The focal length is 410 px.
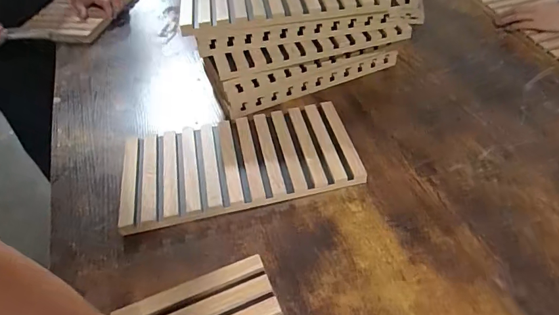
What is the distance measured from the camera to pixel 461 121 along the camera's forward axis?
709 mm

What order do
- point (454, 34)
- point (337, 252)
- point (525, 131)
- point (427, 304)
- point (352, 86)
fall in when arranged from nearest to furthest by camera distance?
point (427, 304) → point (337, 252) → point (525, 131) → point (352, 86) → point (454, 34)

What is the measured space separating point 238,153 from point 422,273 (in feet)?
1.12

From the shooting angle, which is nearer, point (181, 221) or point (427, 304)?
point (427, 304)

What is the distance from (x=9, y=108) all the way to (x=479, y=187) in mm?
1196

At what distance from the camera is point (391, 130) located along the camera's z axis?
2.395ft

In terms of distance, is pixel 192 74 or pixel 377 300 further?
pixel 192 74

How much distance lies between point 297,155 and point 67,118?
1.501 ft

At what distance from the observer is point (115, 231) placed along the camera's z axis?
0.61 m

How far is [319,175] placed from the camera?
64.4 cm

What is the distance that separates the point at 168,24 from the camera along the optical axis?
1.04 m

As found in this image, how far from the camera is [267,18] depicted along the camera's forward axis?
0.69 metres

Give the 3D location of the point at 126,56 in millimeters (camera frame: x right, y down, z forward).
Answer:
(-354, -234, 963)

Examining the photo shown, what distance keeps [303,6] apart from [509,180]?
44.4 centimetres

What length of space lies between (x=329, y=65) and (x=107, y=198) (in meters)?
0.45

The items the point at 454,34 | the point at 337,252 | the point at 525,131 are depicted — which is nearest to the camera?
the point at 337,252

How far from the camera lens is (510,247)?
1.767 feet

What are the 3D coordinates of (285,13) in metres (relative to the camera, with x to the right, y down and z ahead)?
(0.011, -0.256, 0.716)

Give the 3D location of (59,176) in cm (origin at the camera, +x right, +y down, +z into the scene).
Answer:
(-35.2, 2.9, 68.1)

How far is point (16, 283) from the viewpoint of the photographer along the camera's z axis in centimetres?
28.6

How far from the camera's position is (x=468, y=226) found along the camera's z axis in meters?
0.57

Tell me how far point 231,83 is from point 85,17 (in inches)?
21.49

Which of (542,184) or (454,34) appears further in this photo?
(454,34)
